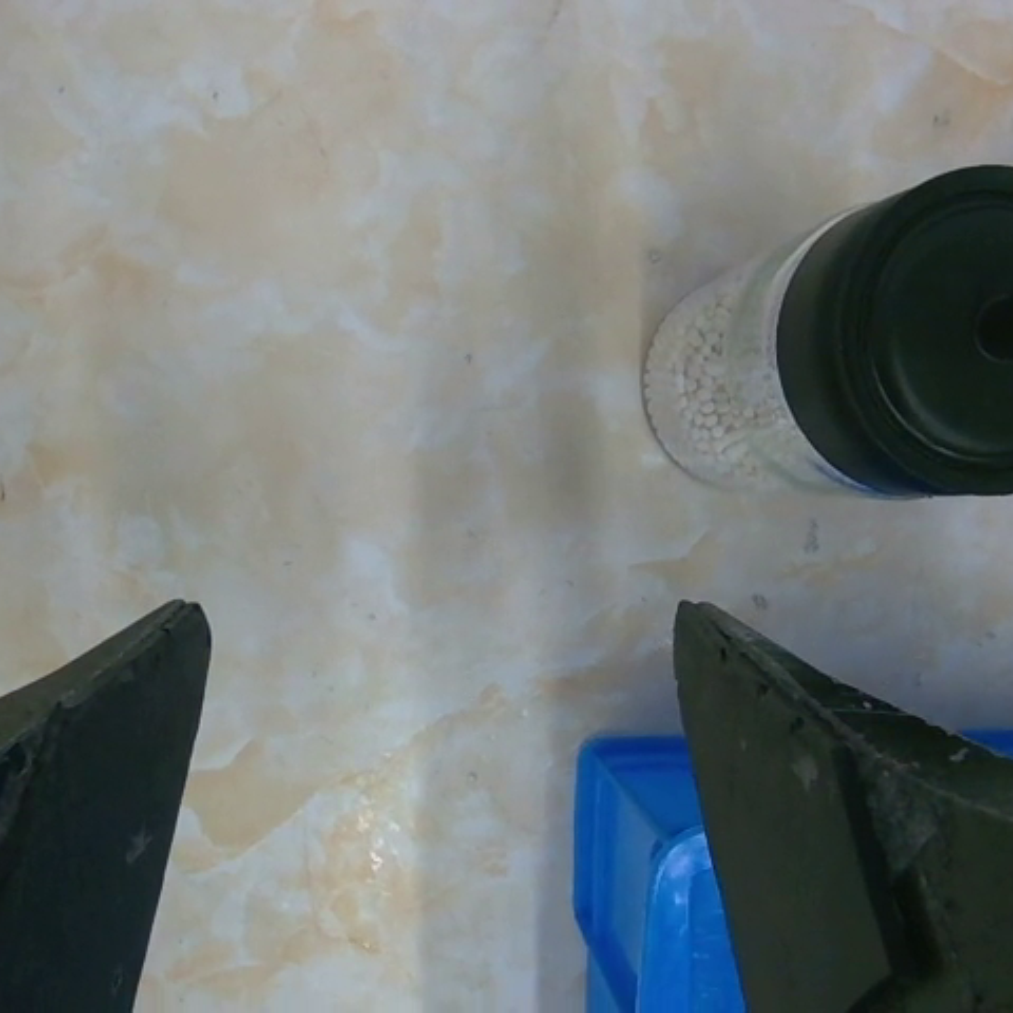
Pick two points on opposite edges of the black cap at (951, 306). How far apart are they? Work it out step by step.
Physical size ≈ 5.9 cm
Edges: (931, 180), (981, 495)
Size in pixels = √((981 − 931)² + (495 − 180)²) = 319 px
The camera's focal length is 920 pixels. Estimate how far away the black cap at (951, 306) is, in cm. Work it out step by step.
Distance from the camera = focal length × physical size ÷ size in pixels = 920 × 5.9 ÷ 319 = 17.0 cm
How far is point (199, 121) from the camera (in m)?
0.257
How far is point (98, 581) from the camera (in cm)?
26.0
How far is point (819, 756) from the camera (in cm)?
9.3
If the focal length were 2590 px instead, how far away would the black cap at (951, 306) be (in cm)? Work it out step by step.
Distance from the camera = focal length × physical size ÷ size in pixels = 2590 × 5.9 ÷ 319 = 47.9 cm
